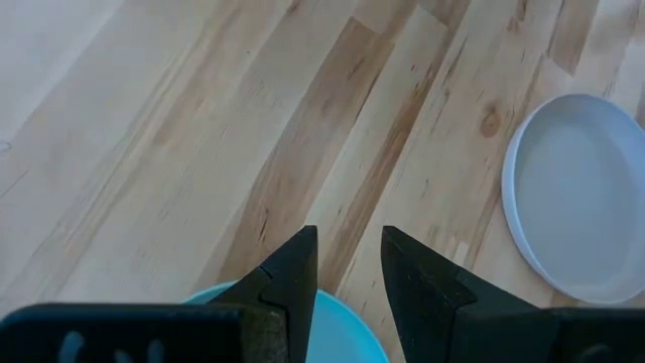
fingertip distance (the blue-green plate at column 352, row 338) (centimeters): 14
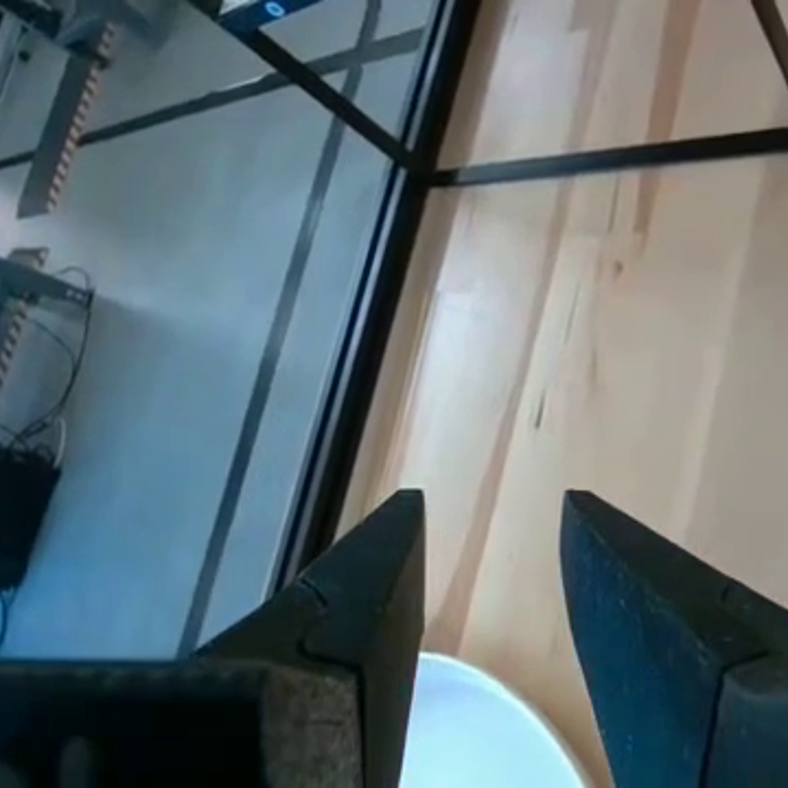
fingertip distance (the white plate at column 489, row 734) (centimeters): 22
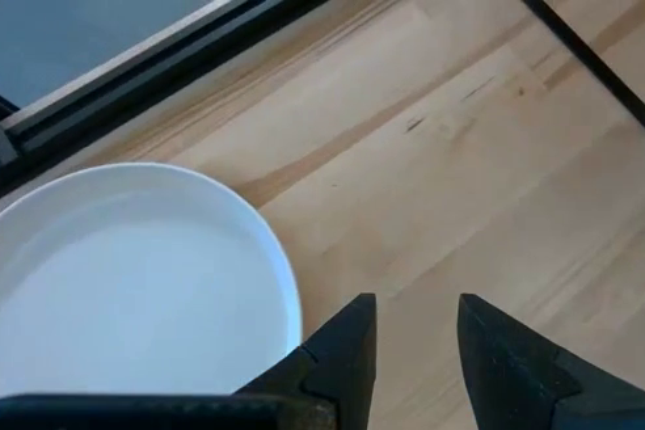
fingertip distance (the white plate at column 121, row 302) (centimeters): 20
